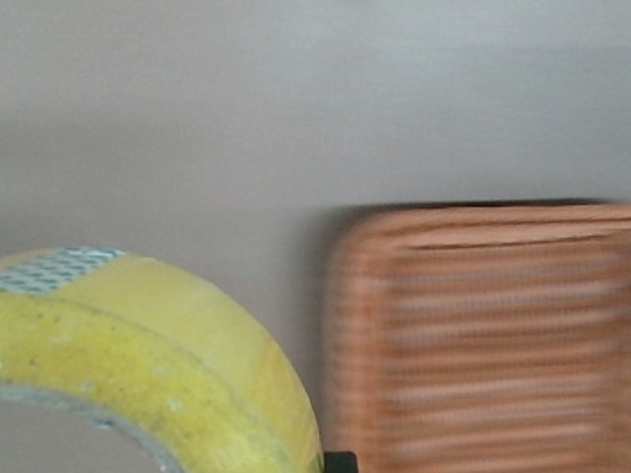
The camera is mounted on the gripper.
**Question:** Along the viewing direction, how far away is the basket seen at column 521, row 379, in m? Round it. Format: JSON
**Answer:** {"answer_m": 0.49}

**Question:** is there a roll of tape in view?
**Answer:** yes, there is

**Question:** How far is pixel column 132, row 132 from me, looking through this camera, in m? Round it. Format: JSON
**Answer:** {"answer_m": 0.41}

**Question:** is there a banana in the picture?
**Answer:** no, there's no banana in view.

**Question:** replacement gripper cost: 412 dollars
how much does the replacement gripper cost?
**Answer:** the replacement gripper costs 412 dollars.

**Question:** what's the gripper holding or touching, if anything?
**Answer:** nothing that i can see

**Question:** Straight-line distance, the tape seen at column 111, row 361 to pixel column 499, row 132, in m? Round it. Format: JSON
**Answer:** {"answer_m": 0.38}

